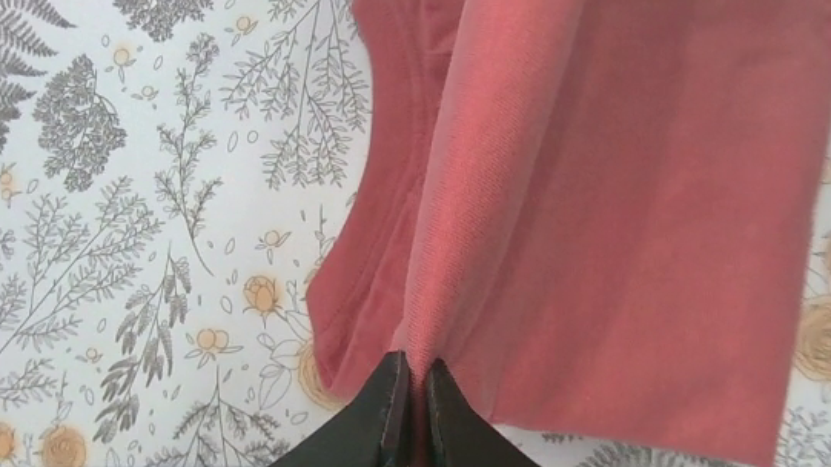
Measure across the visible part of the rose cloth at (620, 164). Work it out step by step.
Actual size ≈ 20.9 cm
Edge pixels: (374, 125), (814, 196)
Size in the image = √((814 - 374)² + (196 - 125)²) = 446 px
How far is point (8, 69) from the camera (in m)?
0.339
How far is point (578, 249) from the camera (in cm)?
25.5
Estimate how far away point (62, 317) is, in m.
0.330
